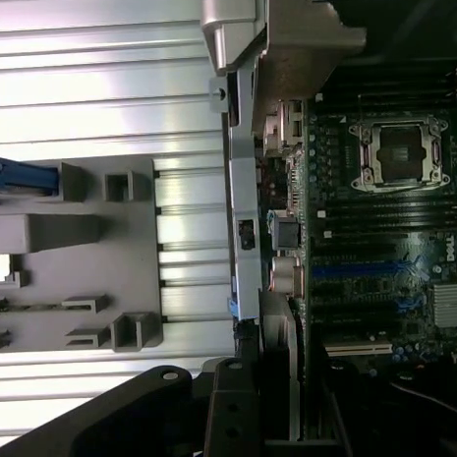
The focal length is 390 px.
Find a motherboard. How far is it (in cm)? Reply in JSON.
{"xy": [414, 208], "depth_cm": 39.8}
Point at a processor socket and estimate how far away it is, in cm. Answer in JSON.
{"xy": [399, 147], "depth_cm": 39.5}
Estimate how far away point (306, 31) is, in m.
0.096
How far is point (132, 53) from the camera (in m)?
0.415
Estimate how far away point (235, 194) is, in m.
0.251
